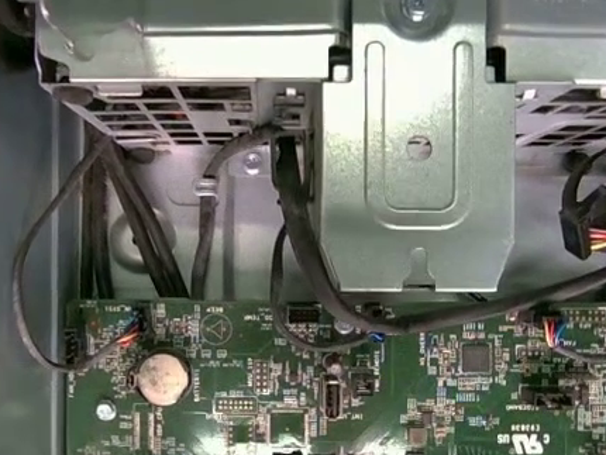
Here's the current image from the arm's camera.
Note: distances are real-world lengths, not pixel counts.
Straight-line distance, pixel (66, 359) to pixel (58, 58)? Tell me briefly. Answer: About 11.9 cm, straight-line.
Need depth of pixel (385, 448) from the camera. Tell me briefly. Answer: 21.9 cm or so.
Looking at this photo, is pixel (66, 359) or pixel (58, 58) farther from where the picture was taken? Tell me briefly. Answer: Pixel (66, 359) lies farther out.
If I'm looking through this camera, how far away is pixel (10, 189)? Tell me briefly. Answer: Somewhere near 17.4 cm.
What distance separates pixel (183, 327) from the camera? Tell me briefly. Answer: Pixel (183, 327) sits about 21.7 cm away.
Find the distance between pixel (362, 450) and the camera. Tell me briefly. Answer: Depth: 21.8 cm.
Where along the depth axis is pixel (495, 348), counting from the camera? Tell me briefly. Answer: Looks like 22.4 cm.
